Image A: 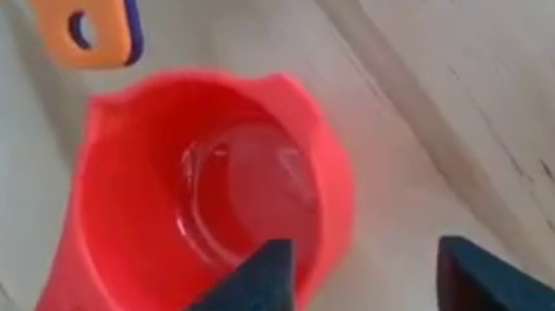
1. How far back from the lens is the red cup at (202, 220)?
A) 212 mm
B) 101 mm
A
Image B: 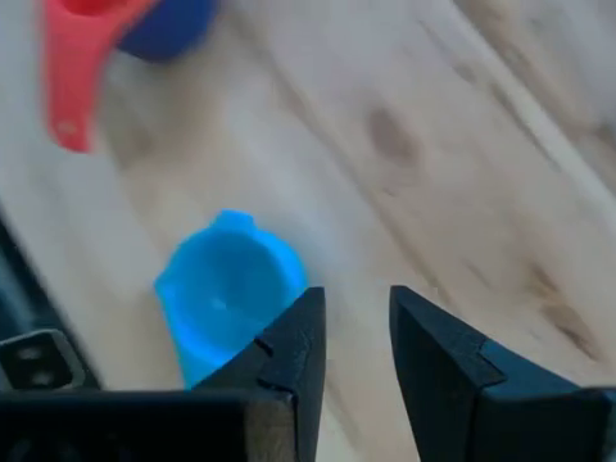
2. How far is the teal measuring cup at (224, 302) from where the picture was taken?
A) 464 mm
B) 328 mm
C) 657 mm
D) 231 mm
D
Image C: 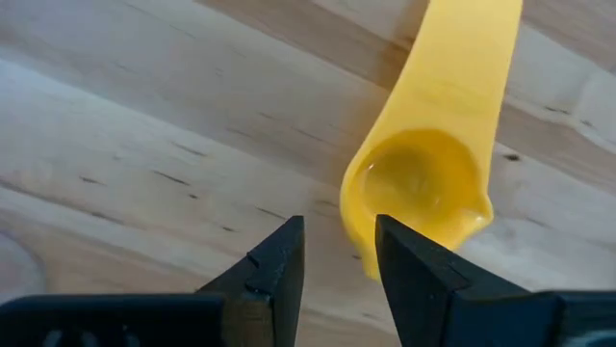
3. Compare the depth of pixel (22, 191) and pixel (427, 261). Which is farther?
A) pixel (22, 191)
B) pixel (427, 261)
A
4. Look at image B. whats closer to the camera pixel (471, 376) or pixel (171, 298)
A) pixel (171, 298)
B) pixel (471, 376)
B
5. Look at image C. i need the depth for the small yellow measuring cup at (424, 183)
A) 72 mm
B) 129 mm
B
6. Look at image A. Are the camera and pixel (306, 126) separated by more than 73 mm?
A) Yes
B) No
A
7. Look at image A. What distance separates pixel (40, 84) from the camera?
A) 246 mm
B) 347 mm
A
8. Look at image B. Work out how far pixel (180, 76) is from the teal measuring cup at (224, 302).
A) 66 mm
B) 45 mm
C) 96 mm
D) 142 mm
D
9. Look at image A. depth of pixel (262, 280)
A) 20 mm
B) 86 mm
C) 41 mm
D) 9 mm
B
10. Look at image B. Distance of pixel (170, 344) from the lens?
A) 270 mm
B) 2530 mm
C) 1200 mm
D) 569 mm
A
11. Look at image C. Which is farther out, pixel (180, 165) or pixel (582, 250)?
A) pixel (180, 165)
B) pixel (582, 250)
B
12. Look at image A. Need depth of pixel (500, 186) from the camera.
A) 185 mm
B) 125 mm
A
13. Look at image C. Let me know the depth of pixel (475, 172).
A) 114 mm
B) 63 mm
A
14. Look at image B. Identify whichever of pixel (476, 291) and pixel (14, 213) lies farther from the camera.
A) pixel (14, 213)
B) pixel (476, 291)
A
